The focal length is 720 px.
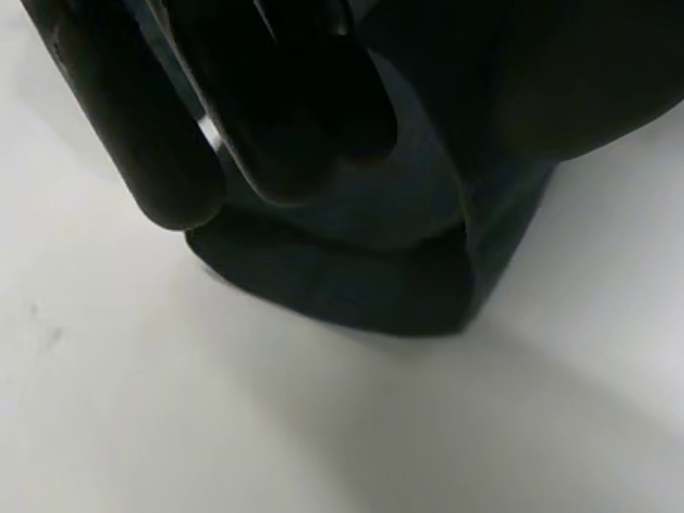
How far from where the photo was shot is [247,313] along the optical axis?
304mm

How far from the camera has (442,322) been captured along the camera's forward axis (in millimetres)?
260

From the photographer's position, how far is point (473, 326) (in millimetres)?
263

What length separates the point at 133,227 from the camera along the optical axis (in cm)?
35.8

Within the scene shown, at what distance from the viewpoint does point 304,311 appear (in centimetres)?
29.0

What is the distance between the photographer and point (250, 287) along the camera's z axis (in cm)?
30.3

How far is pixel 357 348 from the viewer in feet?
0.904

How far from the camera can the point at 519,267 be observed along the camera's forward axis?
0.877 ft
